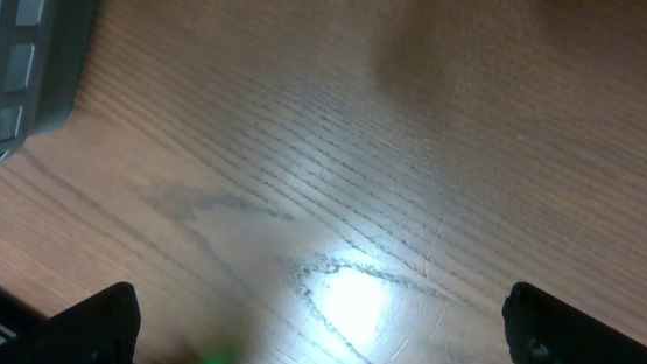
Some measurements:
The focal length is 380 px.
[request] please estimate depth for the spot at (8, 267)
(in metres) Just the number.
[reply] 0.308
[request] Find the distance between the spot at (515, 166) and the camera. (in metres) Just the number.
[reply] 0.191
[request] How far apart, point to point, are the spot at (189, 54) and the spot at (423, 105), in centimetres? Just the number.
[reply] 13.5
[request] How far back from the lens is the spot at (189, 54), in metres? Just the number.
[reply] 0.215
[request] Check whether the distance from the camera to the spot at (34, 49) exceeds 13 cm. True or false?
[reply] True.
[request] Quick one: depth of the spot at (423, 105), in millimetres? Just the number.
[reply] 193
